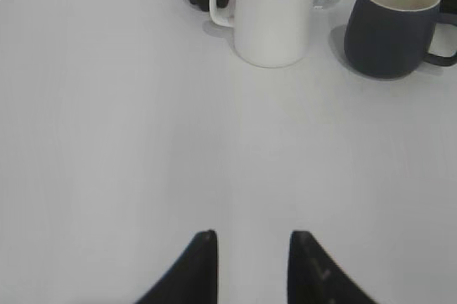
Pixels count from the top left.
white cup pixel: (270, 11)
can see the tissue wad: no
